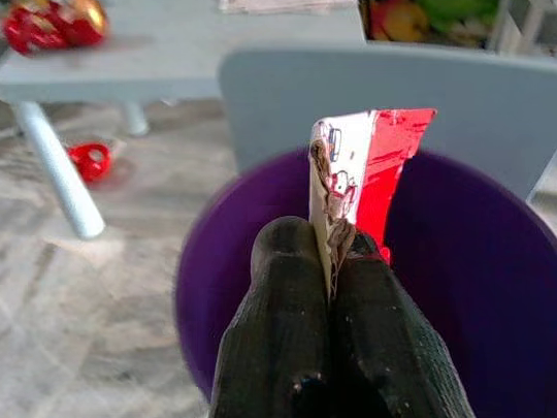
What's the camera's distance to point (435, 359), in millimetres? Approximately 59 millimetres.
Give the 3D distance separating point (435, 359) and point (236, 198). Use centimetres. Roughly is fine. Around 31 centimetres, point to point.
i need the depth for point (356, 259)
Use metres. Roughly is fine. Somewhere near 0.07 metres.
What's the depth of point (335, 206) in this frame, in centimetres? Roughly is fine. Estimated at 8 centimetres.
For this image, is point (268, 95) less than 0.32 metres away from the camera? no
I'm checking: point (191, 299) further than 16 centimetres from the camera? yes
